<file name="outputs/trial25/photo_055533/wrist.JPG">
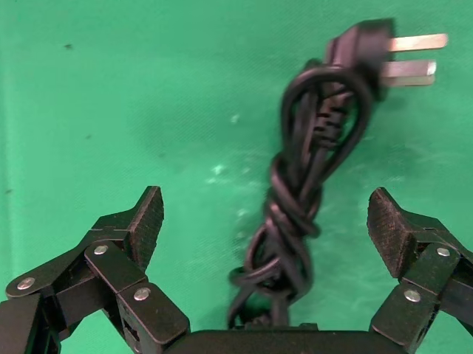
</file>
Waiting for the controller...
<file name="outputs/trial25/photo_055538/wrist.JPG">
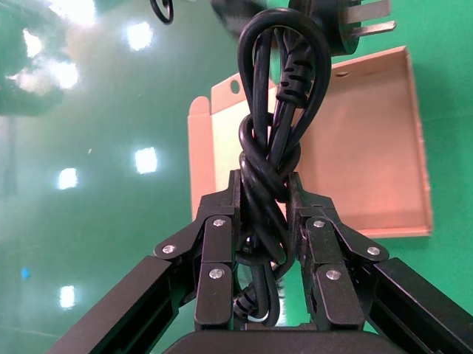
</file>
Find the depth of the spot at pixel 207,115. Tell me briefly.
About 59.1cm.
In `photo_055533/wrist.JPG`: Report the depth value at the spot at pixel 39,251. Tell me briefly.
23.3cm or so.
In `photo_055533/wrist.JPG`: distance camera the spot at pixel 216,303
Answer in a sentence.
It's 21.7cm away.
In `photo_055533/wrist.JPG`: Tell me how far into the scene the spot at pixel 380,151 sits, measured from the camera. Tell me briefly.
Somewhere near 17.6cm.
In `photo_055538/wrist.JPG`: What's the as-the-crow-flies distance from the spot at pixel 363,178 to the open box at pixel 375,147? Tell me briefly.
~4.5cm
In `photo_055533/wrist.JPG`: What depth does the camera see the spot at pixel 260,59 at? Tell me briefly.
About 17.5cm.
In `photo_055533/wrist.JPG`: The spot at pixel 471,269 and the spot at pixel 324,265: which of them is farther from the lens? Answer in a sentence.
The spot at pixel 324,265 sits farther back.
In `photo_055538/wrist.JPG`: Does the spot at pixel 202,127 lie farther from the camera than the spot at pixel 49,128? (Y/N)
N
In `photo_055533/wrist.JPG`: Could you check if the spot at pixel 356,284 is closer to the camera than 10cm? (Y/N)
N
